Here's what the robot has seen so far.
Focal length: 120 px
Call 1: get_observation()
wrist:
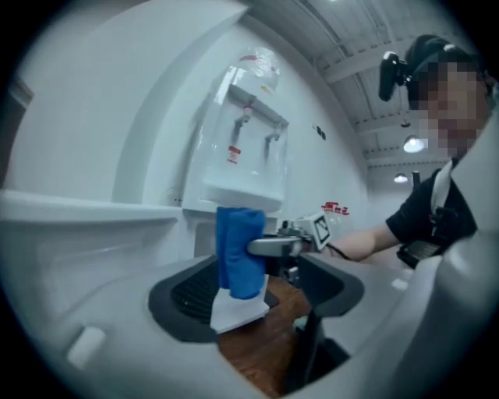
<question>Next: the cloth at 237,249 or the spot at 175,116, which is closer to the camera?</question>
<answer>the cloth at 237,249</answer>
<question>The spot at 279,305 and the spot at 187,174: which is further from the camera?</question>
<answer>the spot at 279,305</answer>
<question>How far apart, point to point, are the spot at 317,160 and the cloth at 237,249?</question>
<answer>approx. 116.8 cm</answer>
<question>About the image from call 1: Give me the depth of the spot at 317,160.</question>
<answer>approx. 102.3 cm</answer>
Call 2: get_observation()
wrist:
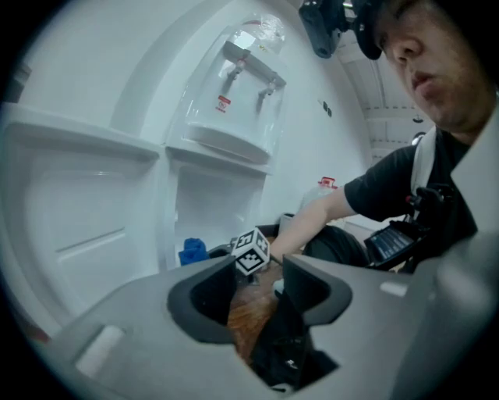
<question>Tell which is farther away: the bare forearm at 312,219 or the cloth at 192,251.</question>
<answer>the bare forearm</answer>
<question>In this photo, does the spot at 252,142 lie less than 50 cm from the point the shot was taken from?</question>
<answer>yes</answer>
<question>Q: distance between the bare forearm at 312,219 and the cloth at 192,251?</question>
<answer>approx. 33.6 cm</answer>
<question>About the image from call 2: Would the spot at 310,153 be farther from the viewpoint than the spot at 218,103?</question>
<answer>yes</answer>
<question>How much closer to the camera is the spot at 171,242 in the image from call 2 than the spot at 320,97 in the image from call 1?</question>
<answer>92.9 cm</answer>
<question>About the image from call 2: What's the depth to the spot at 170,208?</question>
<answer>approx. 25.1 cm</answer>
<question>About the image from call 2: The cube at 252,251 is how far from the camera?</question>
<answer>approx. 23.9 cm</answer>
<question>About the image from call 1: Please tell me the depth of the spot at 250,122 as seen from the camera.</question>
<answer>approx. 31.8 cm</answer>
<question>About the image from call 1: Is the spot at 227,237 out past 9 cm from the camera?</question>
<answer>yes</answer>
